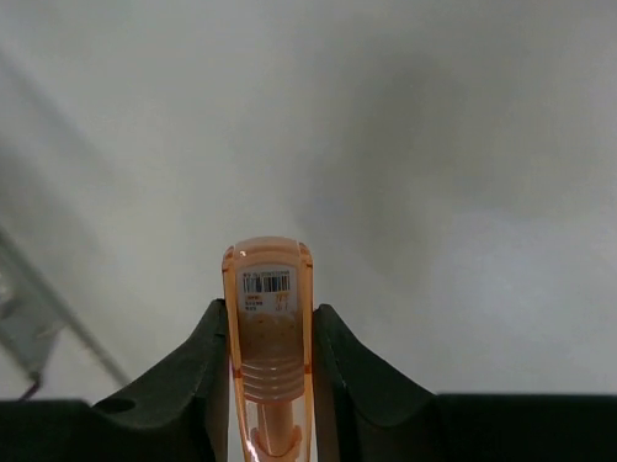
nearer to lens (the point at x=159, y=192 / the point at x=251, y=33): The point at x=251, y=33.
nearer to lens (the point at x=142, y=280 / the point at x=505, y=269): The point at x=505, y=269.
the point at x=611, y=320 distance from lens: 164mm.
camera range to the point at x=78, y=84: 245mm.
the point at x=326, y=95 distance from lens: 183mm.
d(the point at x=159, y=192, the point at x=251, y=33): 97mm.
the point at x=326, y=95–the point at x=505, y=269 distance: 90mm.
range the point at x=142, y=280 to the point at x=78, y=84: 112mm.
